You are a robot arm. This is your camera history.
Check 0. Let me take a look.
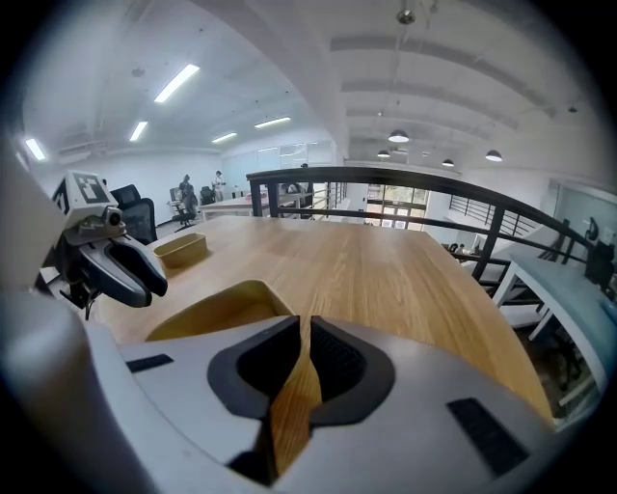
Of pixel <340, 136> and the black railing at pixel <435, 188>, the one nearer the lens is the black railing at pixel <435, 188>.
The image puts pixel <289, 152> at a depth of 4.9 m.
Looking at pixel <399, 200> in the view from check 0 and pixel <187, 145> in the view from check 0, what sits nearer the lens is pixel <187, 145> in the view from check 0.
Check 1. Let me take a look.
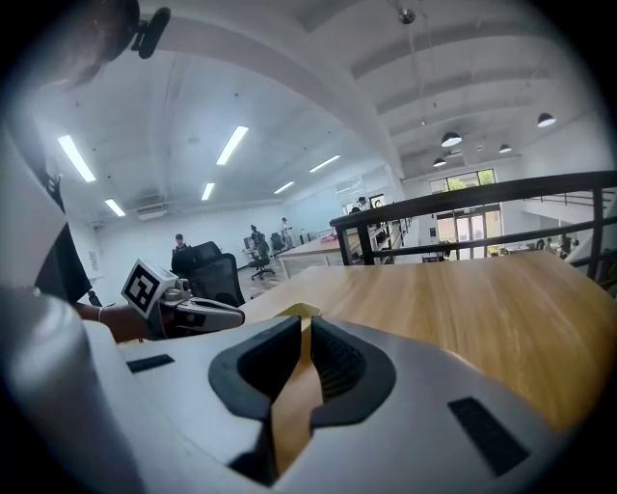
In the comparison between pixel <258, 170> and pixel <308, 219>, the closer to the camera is pixel <258, 170>.
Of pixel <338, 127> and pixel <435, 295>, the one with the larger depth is pixel <338, 127>.
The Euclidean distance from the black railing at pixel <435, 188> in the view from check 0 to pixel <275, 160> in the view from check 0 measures 5.7 m.
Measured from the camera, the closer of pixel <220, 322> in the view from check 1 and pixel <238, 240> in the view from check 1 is pixel <220, 322> in the view from check 1.
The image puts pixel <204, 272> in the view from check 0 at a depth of 0.3 m.
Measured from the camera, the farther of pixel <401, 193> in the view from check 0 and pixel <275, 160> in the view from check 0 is pixel <401, 193> in the view from check 0.
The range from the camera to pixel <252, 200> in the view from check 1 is 6.3 m.
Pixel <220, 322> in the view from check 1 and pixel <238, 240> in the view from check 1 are 6.0 m apart.
